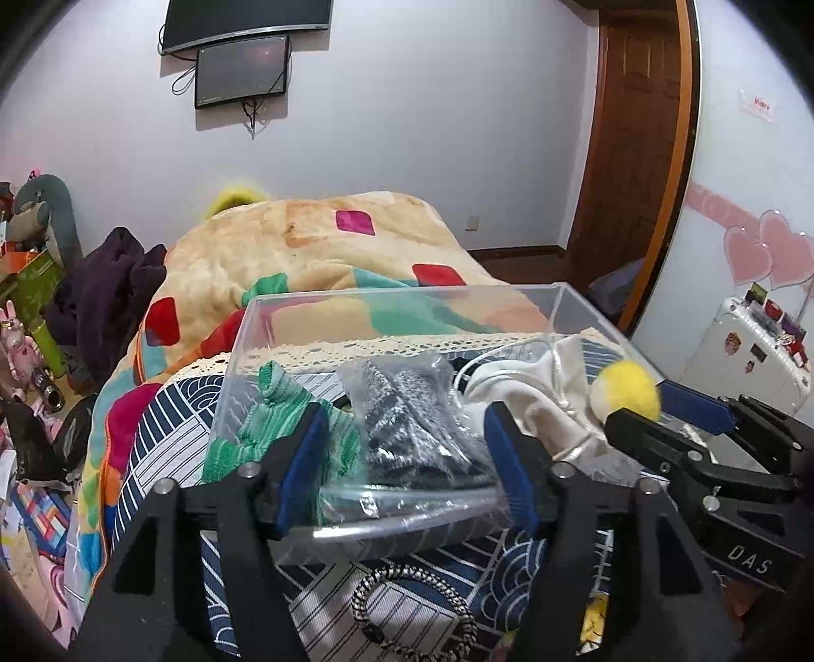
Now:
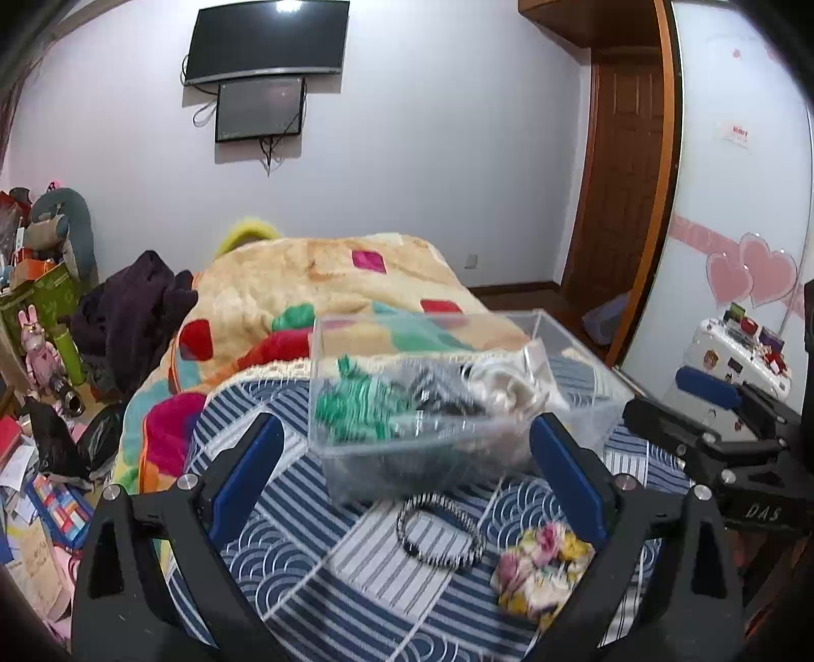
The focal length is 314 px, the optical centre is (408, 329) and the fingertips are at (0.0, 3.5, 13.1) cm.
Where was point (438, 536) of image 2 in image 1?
[411, 617]
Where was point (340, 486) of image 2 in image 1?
[278, 545]
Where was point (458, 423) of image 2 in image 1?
[438, 504]
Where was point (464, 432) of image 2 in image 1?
[448, 514]
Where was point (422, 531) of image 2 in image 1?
[389, 610]
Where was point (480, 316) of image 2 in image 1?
[484, 287]
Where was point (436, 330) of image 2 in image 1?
[430, 301]
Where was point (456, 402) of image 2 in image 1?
[438, 459]
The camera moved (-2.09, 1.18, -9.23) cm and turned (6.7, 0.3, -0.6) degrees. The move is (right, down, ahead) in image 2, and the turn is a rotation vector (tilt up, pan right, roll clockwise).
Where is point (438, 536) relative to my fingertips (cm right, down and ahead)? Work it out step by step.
Same point in image 1: (411, 617)
Lens distortion: too large to triangulate
Depth by eye ≈ 18.2 cm
Right of the camera ≈ 2.1 cm
Down from the camera ≈ 14.4 cm
From the fingertips = (right, down, depth) − fingertips = (2.1, 14.4, 18.2) − (0.0, 3.5, 13.1) = (2.1, 10.9, 5.1) cm
Is that point where the fingertips would close? no
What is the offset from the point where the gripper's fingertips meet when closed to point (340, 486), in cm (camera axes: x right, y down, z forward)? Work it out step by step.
Same point in image 1: (278, 545)
Lens distortion: too large to triangulate
Depth by eye ≈ 18.6 cm
Right of the camera ≈ -4.5 cm
Down from the camera ≈ 10.4 cm
From the fingertips = (right, down, depth) − fingertips = (-4.5, 10.4, 18.6) − (0.0, 3.5, 13.1) = (-4.5, 6.9, 5.5) cm
Is that point where the fingertips would close? no
